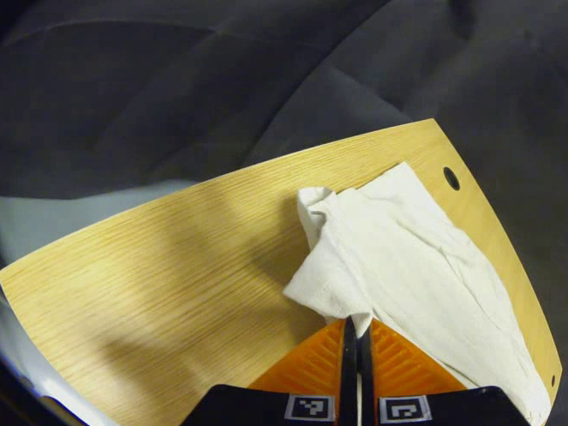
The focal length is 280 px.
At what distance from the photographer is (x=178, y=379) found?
0.489 ft

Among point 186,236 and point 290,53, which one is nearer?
point 186,236

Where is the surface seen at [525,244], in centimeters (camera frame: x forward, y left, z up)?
(51.7, -63.2, -10.9)

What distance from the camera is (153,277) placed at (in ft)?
0.581

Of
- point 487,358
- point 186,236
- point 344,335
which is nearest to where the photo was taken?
point 344,335

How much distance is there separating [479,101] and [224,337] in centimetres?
66.2

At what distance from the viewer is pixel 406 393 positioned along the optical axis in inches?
2.57

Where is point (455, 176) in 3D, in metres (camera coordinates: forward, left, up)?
(0.498, -0.363, 0.090)

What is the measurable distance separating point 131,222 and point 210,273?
2.92 inches

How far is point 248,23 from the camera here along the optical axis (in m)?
0.374

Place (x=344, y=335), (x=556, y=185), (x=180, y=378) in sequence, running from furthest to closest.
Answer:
(x=556, y=185) > (x=180, y=378) > (x=344, y=335)

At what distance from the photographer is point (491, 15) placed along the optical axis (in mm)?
285

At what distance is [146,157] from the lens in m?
0.660

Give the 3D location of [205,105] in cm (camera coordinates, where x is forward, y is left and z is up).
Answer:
(56.5, 19.3, 26.6)

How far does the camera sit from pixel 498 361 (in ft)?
0.929

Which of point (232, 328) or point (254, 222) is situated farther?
point (254, 222)

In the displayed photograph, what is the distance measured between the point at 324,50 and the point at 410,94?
24.1 centimetres

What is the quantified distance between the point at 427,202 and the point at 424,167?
10.8cm

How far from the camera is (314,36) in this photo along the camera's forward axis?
17.54 inches

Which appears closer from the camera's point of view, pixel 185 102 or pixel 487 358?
pixel 487 358

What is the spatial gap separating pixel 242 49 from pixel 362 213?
41.7 cm

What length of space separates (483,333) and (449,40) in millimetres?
650

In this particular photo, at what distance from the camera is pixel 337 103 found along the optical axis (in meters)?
0.591
